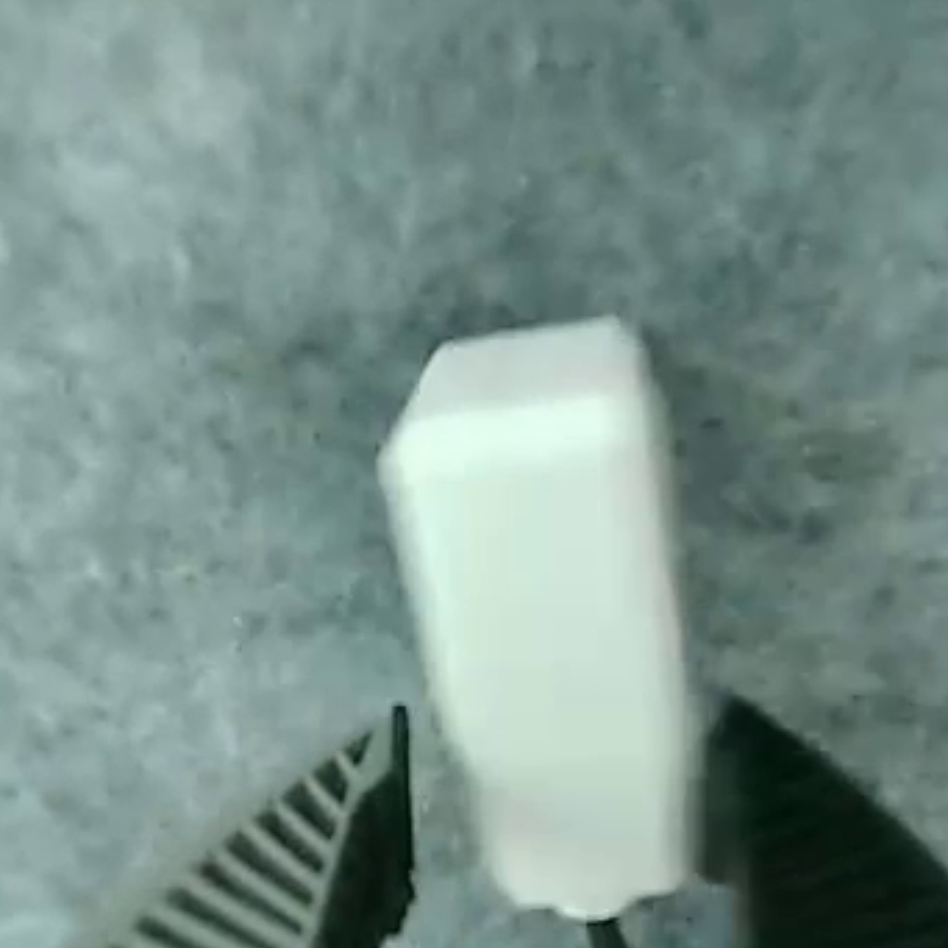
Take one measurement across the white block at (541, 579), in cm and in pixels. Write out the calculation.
True span ≈ 5.7 cm
Edge pixels: (506, 331), (589, 918)
Span in pixels = √((589 − 506)² + (918 − 331)²) = 593 px
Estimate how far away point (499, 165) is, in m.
0.120
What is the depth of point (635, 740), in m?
0.111
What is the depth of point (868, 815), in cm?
10.5
